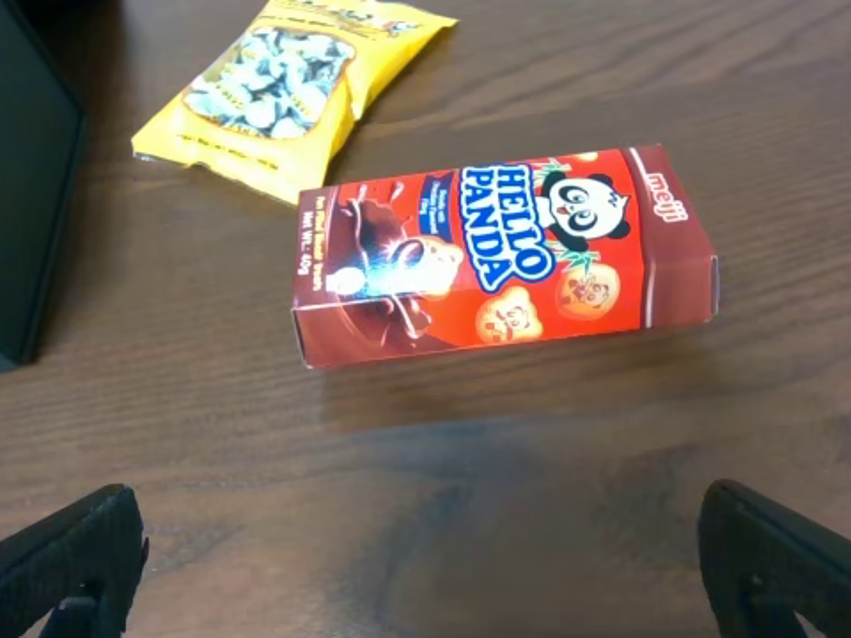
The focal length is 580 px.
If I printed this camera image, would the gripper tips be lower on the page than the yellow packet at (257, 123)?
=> Yes.
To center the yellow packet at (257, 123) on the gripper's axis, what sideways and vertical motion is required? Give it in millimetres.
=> Move the gripper 76mm to the left and 41mm up.
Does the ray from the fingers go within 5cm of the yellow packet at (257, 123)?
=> No
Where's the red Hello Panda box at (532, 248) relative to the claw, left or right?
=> The red Hello Panda box at (532, 248)? right.
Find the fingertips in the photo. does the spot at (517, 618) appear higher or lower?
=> In the photo, the spot at (517, 618) appears lower than the fingertips.
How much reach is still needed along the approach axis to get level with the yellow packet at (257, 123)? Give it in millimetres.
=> I'd say 221mm.
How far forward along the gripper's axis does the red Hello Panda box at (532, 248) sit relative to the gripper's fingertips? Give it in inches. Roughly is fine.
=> About 4in along the axis.
